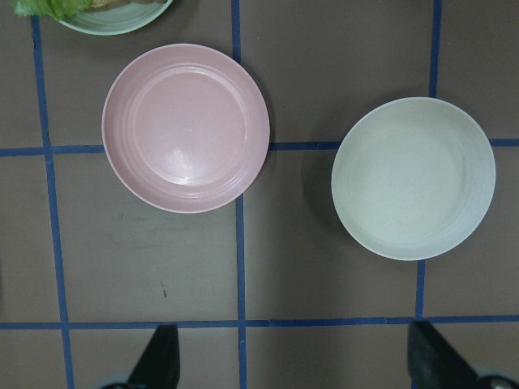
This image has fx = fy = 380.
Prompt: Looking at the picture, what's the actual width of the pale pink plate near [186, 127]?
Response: 20 cm, roughly.

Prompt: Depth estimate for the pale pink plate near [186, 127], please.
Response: Around 47 cm.

